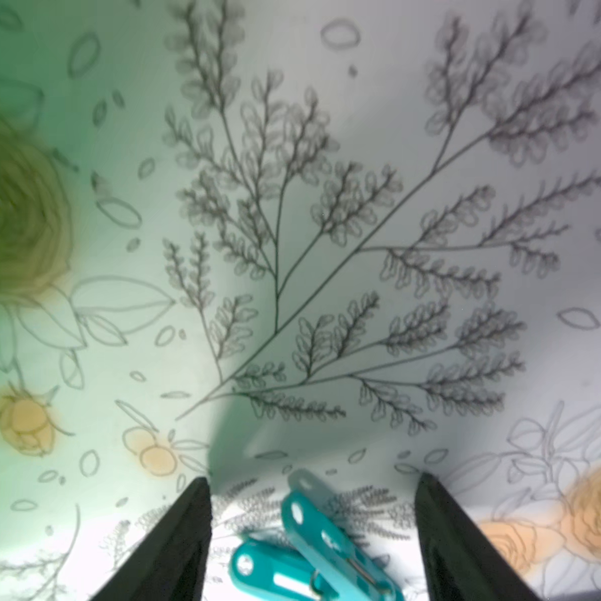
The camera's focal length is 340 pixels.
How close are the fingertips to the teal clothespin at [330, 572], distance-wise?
Approximately 0.9 inches.
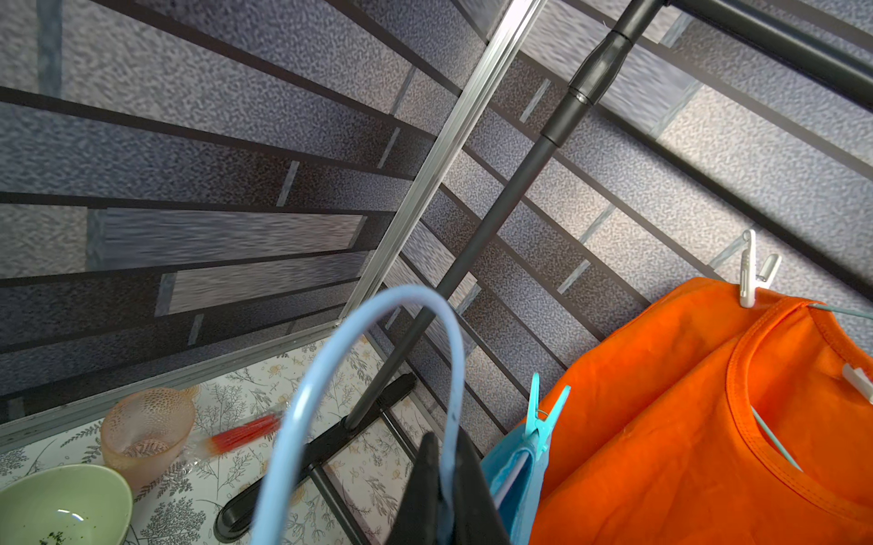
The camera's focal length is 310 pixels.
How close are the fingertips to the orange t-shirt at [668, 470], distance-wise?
Approximately 13.3 inches.
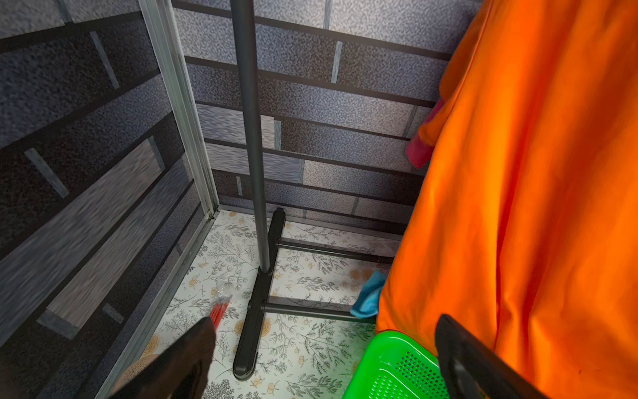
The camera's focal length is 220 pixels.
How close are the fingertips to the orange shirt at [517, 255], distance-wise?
Approximately 11.8 inches.
